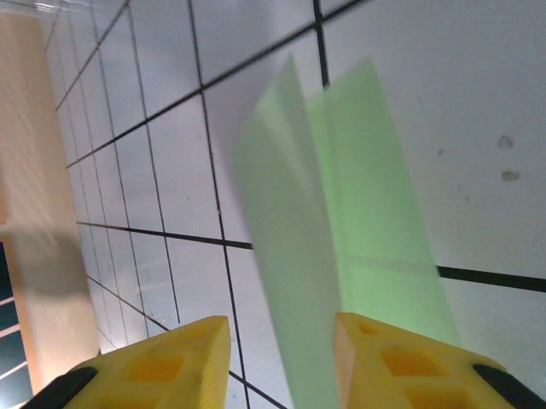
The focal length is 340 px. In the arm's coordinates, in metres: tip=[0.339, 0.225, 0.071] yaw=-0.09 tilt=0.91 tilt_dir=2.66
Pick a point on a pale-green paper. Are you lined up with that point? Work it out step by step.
Pale-green paper: pixel (333, 215)
Spot straight below the gripper: (395, 278)
Error right in the image ≈ -0.030 m
Error up in the image ≈ 0.022 m
Image right, in the arm's axes = (cos(yaw), sin(yaw)) = (cos(-0.09), sin(-0.09)) = (0.996, -0.090)
Image up, in the arm's axes = (-sin(yaw), cos(yaw)) = (0.090, 0.996)
Move = error right × image right + error up × image up = -0.030 × (0.996, -0.090) + 0.022 × (0.090, 0.996) = (-0.028, 0.025) m
Target = tip + move = (0.339, 0.225) + (-0.028, 0.025) = (0.311, 0.250) m
Distance to move = √((-0.028)² + 0.025²) = 0.038 m
Lined up (within 0.02 m)? 0.038 ≥ 0.02, so no
